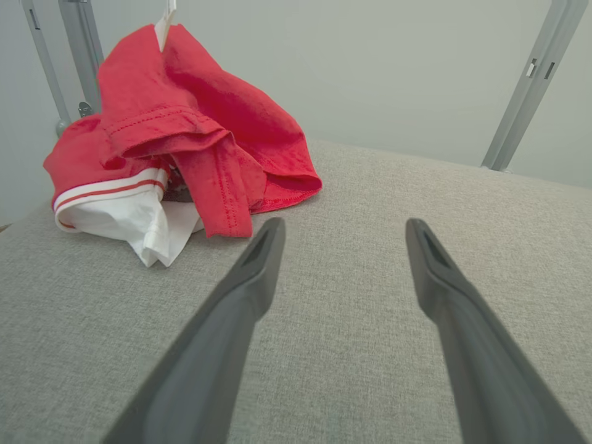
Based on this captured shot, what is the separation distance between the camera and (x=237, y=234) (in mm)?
245

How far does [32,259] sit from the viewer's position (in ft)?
0.81

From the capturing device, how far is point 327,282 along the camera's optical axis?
0.745 ft

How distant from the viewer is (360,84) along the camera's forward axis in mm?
669

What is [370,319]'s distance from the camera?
20.4 centimetres

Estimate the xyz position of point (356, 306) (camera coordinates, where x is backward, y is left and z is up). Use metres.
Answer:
(-0.211, -0.043, -0.060)

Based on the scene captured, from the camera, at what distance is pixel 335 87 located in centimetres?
68.5

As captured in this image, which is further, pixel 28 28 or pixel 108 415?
pixel 28 28

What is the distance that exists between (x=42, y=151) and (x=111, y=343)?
2.231 ft

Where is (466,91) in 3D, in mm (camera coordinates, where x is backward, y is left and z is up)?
(-626, -385, 297)

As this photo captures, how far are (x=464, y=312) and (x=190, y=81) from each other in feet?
0.75

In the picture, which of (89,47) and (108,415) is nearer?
(108,415)

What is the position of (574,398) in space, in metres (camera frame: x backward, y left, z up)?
(-0.163, -0.173, -0.112)

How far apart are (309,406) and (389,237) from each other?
0.15 m

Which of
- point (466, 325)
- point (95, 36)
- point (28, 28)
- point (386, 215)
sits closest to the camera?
point (466, 325)

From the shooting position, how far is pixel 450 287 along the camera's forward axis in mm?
72

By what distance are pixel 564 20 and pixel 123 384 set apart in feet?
2.85

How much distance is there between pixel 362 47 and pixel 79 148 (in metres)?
0.57

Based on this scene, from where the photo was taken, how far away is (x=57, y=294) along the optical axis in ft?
0.72

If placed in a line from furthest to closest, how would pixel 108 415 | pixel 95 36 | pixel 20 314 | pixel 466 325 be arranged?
pixel 95 36 → pixel 20 314 → pixel 108 415 → pixel 466 325

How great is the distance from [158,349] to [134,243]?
0.283 ft

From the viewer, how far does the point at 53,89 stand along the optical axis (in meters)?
0.68

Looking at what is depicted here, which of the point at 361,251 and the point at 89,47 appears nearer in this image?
the point at 361,251
